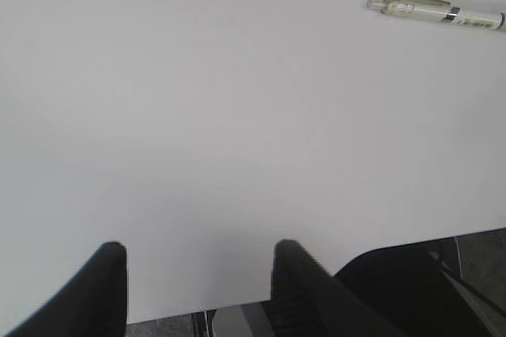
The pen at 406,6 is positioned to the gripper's right.
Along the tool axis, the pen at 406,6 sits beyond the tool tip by 25 cm.
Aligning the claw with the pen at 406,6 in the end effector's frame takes 14 cm to the right and 4 cm up.
